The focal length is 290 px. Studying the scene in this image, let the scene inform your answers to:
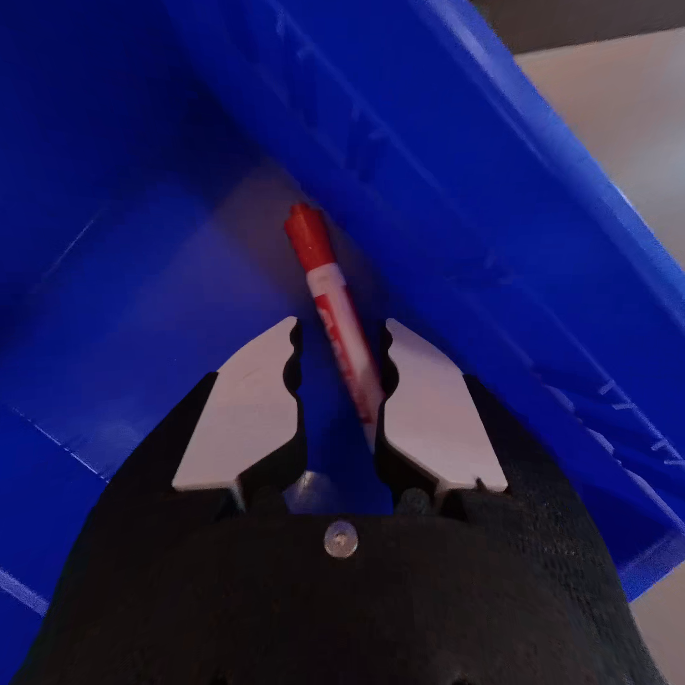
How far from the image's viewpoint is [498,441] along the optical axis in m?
0.072

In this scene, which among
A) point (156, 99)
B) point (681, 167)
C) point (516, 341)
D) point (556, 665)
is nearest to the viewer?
point (556, 665)

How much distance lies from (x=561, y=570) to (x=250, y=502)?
0.061m

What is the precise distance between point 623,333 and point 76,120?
17.9 cm

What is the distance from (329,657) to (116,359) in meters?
0.162

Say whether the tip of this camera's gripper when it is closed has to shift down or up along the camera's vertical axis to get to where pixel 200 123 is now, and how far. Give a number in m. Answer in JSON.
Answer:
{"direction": "up", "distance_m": 0.093}

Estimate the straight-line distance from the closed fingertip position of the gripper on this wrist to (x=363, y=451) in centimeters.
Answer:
7.3

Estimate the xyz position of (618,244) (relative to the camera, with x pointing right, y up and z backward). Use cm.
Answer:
(4.5, 1.6, -4.7)

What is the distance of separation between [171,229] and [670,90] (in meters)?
0.247

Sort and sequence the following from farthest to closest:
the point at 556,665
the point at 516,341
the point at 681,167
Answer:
1. the point at 681,167
2. the point at 516,341
3. the point at 556,665

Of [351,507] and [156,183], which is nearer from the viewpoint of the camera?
[156,183]

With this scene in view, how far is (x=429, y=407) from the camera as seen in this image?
0.267 feet

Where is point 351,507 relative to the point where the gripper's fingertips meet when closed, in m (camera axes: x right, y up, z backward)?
(0.006, -0.104, -0.020)

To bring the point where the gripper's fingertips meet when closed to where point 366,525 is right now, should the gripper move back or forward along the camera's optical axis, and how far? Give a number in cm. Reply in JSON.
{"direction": "back", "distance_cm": 9.3}

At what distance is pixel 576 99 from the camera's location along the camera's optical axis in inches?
5.35

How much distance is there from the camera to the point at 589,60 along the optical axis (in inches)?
5.25

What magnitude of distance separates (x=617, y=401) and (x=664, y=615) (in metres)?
0.220

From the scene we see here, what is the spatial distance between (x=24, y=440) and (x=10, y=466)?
1.5 centimetres

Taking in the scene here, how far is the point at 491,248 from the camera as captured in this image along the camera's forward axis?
0.227 feet

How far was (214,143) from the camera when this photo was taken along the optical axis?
136 millimetres

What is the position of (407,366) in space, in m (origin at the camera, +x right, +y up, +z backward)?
(0.022, -0.008, -0.097)

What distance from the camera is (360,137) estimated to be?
0.240 feet

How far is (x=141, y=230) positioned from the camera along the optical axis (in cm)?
14.0

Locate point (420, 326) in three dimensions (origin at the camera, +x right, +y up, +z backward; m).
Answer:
(0.041, 0.008, -0.151)

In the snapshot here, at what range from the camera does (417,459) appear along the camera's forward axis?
0.067 metres

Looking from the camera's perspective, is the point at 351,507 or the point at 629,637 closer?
the point at 629,637
